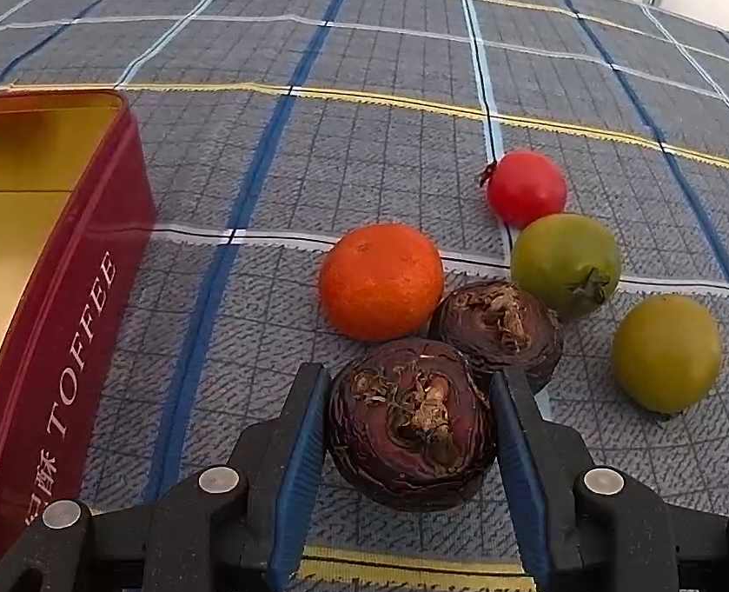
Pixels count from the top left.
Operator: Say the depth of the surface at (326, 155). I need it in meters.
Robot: Approx. 0.230 meters.
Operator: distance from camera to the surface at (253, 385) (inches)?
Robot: Approx. 6.0 inches.
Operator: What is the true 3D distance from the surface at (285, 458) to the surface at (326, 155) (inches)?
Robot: Approx. 6.7 inches.
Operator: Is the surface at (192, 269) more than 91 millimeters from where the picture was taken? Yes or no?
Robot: Yes.
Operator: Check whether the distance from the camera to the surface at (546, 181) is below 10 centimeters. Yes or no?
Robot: No.
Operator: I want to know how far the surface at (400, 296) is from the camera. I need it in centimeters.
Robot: Approx. 14.7 centimeters.
